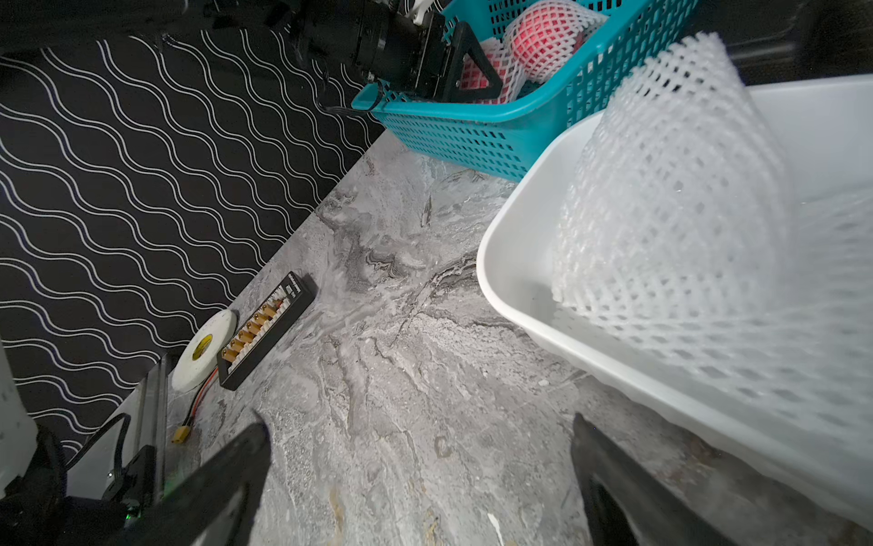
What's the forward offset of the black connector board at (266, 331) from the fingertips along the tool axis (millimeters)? 235 millimeters.
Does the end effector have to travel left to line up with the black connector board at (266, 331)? Yes.
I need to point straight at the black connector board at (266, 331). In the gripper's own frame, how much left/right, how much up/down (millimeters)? Left: 193 millimeters, down: 142 millimeters.
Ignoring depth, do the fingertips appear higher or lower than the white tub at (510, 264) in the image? Lower.
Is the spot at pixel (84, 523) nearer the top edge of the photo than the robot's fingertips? No.
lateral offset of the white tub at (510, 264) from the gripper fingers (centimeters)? Right: 5.5 centimeters.
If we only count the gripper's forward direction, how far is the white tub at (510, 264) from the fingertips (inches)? 4.5 inches.
